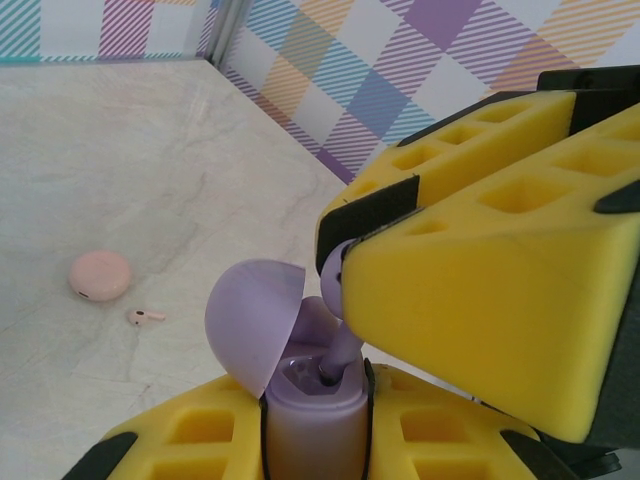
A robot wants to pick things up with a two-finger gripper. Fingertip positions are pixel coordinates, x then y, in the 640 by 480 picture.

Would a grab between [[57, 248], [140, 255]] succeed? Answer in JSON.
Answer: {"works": false, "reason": "slips"}

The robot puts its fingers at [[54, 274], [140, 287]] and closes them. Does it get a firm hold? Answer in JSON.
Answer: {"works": true}

